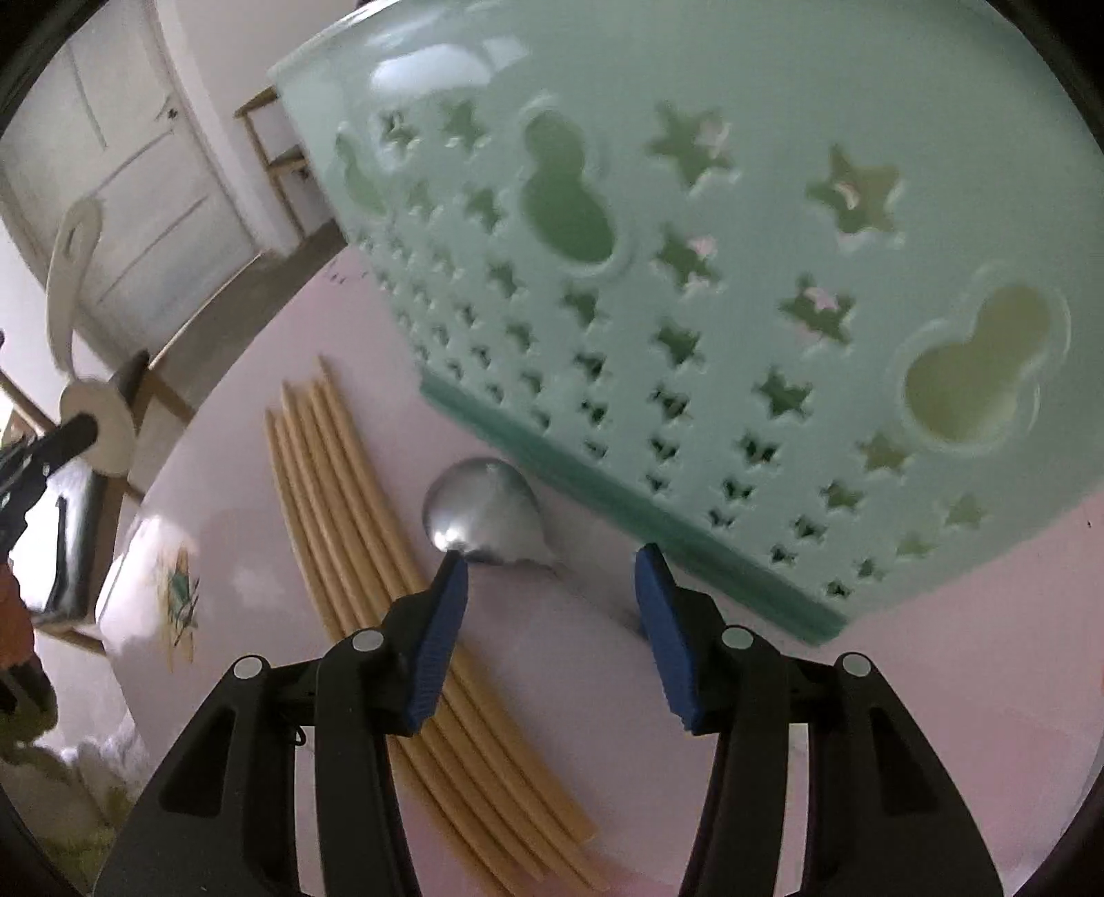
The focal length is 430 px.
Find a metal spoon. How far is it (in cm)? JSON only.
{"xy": [481, 509], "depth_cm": 13.6}
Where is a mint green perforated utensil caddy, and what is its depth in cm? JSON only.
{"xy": [764, 278], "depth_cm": 4.6}
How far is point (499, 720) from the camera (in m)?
0.12
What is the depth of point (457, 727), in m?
0.12
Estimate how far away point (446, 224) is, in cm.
7.9
